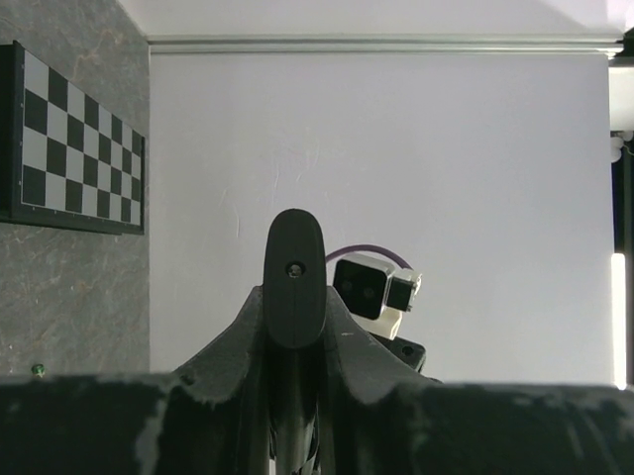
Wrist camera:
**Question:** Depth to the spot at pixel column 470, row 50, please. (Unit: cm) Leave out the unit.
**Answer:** 87.8

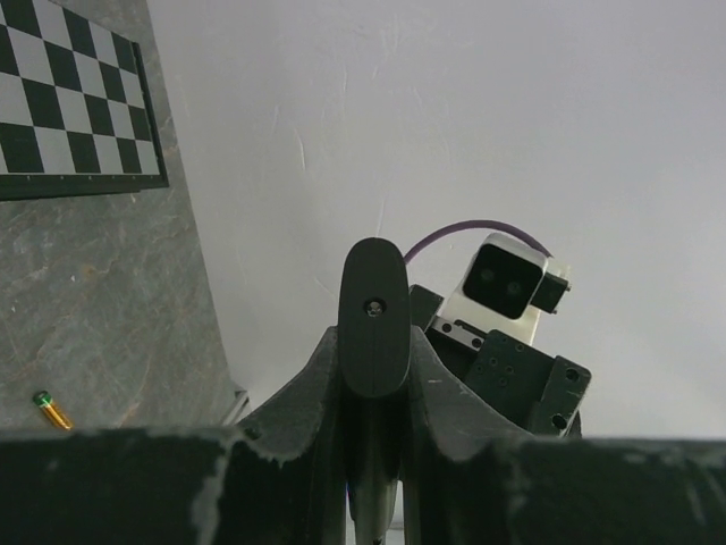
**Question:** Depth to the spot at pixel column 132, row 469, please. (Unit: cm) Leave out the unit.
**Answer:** 3.3

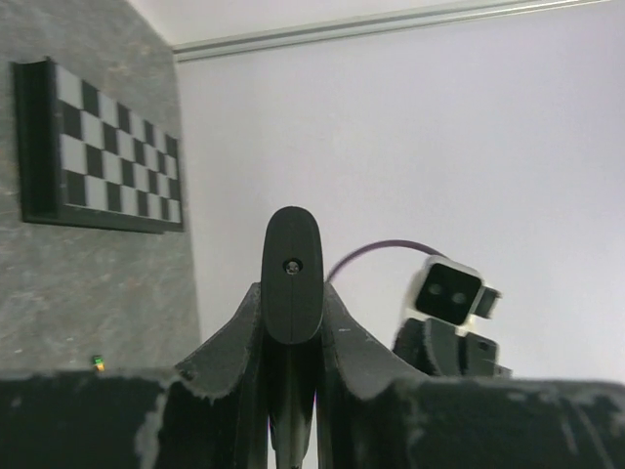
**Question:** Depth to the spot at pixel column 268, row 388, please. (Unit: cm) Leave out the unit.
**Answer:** 10.4

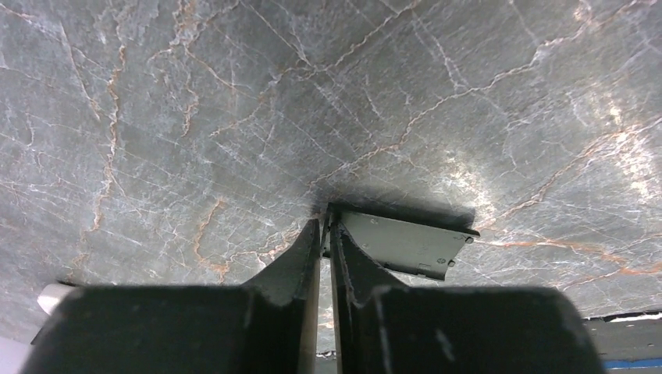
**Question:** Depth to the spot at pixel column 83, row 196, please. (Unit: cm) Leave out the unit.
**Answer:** 16.9

